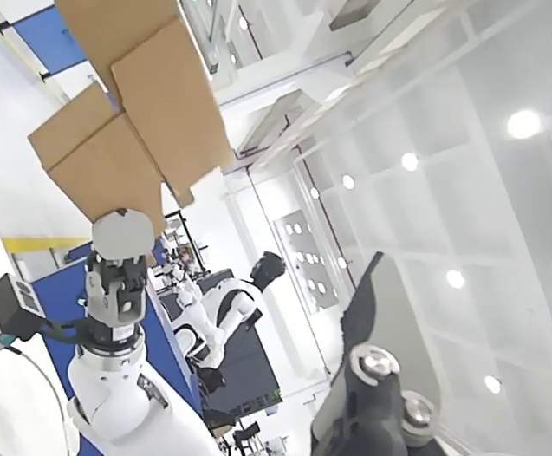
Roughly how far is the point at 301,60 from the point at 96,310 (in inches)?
220.21

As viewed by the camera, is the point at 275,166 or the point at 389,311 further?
the point at 275,166

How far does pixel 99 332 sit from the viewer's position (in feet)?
1.291

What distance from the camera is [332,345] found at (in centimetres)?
687.4

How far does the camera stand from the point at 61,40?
13.841ft

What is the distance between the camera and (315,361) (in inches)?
265.46

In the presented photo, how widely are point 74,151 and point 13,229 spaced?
8.101ft

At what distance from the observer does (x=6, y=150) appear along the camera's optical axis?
8.717 ft

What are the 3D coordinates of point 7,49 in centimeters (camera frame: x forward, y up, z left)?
(369.1, 182.5, 264.3)

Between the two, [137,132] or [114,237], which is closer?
[137,132]

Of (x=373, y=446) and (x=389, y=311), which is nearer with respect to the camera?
(x=373, y=446)

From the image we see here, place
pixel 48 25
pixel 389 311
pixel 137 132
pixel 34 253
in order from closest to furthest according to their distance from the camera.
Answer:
pixel 389 311
pixel 137 132
pixel 34 253
pixel 48 25

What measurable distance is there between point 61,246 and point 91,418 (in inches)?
120.03

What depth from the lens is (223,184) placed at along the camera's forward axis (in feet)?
21.207

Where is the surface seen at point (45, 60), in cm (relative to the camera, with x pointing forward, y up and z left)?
(435.6, 196.6, 260.4)

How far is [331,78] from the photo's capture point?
5580 mm

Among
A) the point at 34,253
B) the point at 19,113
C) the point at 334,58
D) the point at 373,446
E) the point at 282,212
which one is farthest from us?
the point at 282,212

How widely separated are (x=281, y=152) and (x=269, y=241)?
1443mm

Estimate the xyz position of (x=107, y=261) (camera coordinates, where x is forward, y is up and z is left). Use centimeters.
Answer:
(36.9, -3.1, 15.7)

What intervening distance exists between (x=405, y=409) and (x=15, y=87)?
438.4cm

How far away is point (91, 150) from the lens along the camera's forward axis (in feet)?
0.998

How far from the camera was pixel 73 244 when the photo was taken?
3363 millimetres

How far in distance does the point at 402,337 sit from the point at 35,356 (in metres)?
0.645
